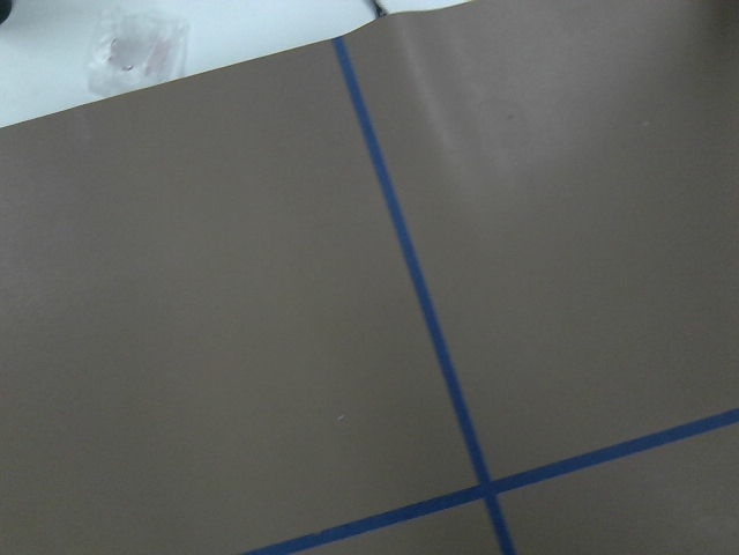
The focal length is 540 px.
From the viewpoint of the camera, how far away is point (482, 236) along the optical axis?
1.466ft

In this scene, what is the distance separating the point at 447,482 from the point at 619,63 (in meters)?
0.390

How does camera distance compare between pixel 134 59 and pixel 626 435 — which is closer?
pixel 626 435

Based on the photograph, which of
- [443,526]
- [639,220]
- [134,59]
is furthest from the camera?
[134,59]

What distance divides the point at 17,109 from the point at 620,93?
0.620 meters

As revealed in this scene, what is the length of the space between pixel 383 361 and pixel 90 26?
1.693 feet

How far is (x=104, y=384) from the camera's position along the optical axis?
425 millimetres

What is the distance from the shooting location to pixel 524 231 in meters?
0.447

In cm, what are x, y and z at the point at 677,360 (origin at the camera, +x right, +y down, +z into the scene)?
(24.5, 6.4, 42.6)

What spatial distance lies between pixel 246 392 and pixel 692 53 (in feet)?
1.598

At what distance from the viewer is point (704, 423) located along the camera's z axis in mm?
416

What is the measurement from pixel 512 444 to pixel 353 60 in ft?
1.152

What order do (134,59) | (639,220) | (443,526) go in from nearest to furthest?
1. (443,526)
2. (639,220)
3. (134,59)

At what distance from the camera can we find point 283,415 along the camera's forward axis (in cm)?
42.0

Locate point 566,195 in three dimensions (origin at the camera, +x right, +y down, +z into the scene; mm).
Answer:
(166, -71, 453)

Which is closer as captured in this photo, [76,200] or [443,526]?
[443,526]

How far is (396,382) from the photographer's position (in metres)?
0.424

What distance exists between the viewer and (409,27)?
0.484 meters

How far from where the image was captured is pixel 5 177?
45.9 cm

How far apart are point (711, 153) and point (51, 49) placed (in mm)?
687

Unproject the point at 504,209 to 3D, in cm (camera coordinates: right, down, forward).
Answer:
(11.3, -5.9, 45.1)

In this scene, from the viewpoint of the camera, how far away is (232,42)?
604 millimetres
